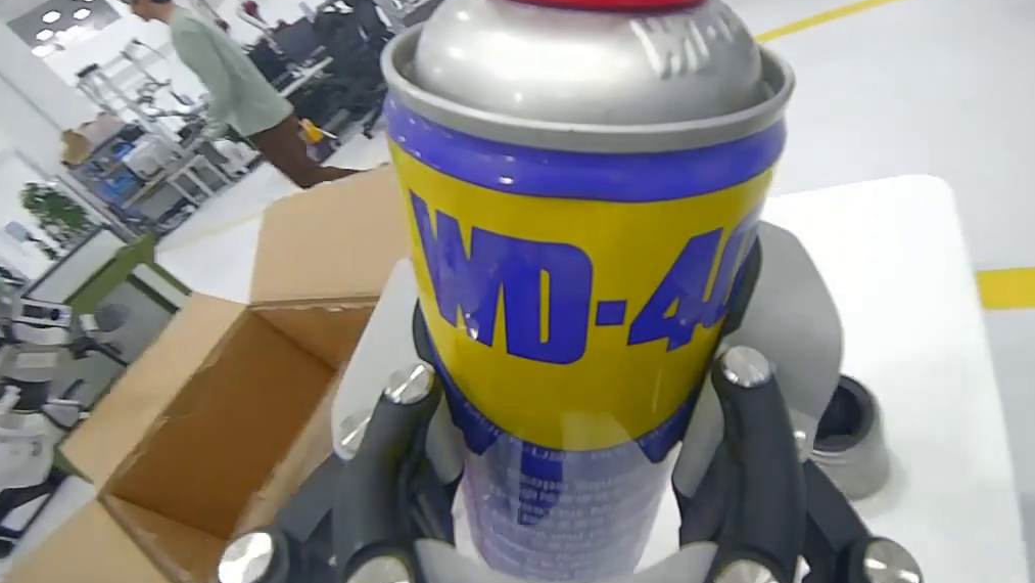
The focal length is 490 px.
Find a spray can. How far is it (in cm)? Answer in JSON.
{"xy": [584, 120], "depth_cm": 5.9}
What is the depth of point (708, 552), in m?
0.063
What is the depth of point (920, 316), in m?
0.340
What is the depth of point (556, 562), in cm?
10.9
